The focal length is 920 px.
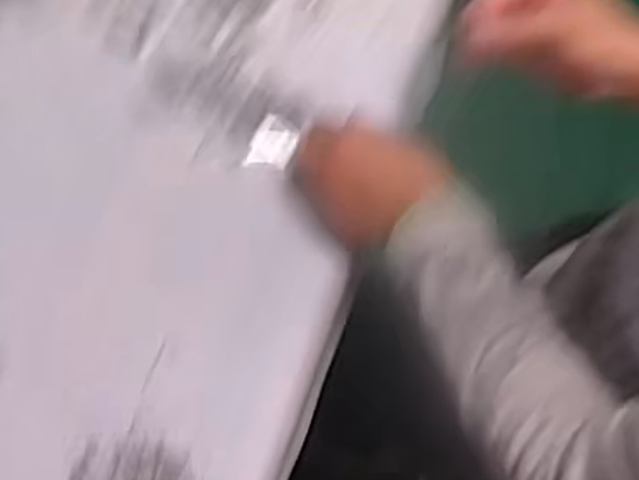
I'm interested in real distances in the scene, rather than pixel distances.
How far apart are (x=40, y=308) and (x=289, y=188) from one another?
0.206 metres

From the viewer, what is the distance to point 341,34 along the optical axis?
2.563 ft

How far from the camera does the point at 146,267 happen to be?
0.681 metres

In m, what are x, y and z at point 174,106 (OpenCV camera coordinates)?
(-0.117, -0.105, 0.745)

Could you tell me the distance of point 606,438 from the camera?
478 millimetres

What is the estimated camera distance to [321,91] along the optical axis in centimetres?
75.3

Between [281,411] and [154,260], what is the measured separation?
147 mm

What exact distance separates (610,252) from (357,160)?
0.631ft

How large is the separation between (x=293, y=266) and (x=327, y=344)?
0.065 m

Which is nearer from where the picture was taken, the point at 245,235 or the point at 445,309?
the point at 445,309

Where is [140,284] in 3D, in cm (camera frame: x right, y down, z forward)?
(-13.2, 3.3, 67.3)

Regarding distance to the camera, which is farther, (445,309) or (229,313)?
(229,313)

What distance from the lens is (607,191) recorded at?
0.779 metres

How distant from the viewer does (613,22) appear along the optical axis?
684mm

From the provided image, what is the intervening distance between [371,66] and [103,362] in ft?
1.058

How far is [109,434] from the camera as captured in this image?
24.41 inches

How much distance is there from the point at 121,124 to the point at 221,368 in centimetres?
21.9

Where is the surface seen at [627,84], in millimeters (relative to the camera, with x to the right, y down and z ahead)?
(211, -105, 688)

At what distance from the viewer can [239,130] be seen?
0.741 m

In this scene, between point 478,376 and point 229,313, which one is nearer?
point 478,376

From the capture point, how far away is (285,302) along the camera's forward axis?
67.8cm
